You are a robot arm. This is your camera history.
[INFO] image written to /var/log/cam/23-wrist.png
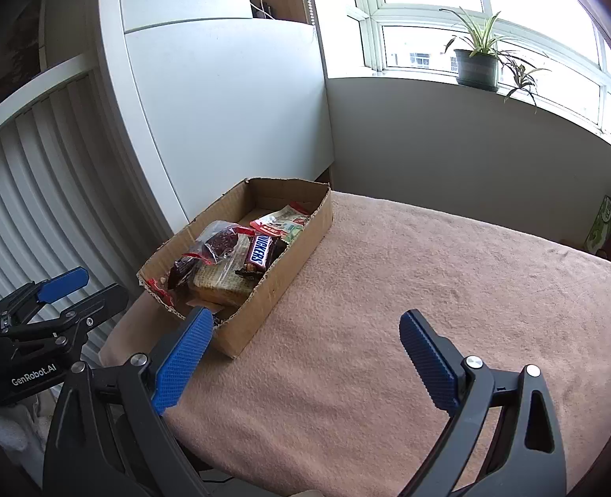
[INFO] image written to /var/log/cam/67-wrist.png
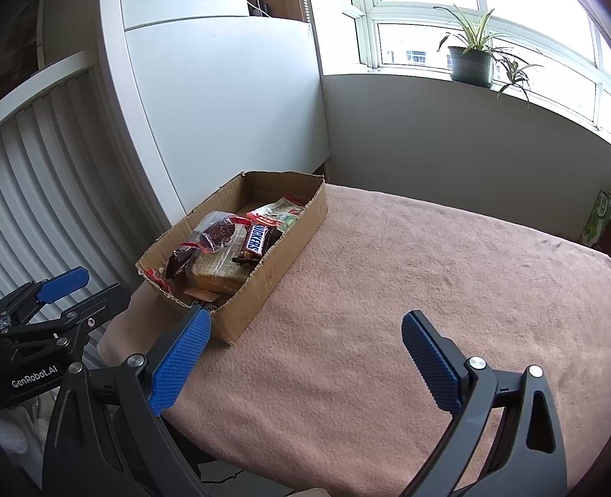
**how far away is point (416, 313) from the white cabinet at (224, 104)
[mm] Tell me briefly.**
488mm or so.

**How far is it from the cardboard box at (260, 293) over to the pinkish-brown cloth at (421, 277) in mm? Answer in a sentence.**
It comes to 189mm.

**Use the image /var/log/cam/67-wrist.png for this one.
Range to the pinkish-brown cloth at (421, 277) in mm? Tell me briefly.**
Roughly 267mm from the viewpoint.

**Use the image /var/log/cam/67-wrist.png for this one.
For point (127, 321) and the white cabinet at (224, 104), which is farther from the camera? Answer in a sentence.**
The white cabinet at (224, 104) is farther.

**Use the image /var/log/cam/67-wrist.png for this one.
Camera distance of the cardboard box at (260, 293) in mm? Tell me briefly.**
Maybe 254mm.

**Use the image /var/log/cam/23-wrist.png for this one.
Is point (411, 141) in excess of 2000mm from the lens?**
no

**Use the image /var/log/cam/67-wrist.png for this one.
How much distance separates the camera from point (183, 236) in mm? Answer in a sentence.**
I'd say 331mm.

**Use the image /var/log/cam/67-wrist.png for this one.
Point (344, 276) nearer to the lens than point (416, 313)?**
no

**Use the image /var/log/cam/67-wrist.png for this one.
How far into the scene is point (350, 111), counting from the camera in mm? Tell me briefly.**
719mm from the camera.

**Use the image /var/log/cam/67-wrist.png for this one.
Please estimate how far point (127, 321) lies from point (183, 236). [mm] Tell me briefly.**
Somewhere around 155mm.

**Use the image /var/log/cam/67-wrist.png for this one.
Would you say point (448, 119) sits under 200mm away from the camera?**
no

